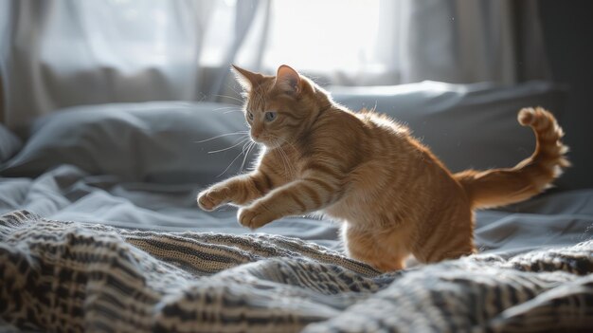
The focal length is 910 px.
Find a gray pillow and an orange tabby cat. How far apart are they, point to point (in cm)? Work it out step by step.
Gray pillow: pixel (462, 118), depth ≈ 169.3 cm
Orange tabby cat: pixel (368, 174), depth ≈ 125.9 cm
Offset in the image plane ≈ 23.2 cm
Depth offset = 169.3 − 125.9 = 43.4 cm
Distance = √(offset in the image plane² + depth offset²) = √(23.2² + 43.4²) = 49.2 cm
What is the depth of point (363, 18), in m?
2.08
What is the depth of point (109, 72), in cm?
199.0
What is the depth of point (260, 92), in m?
1.31
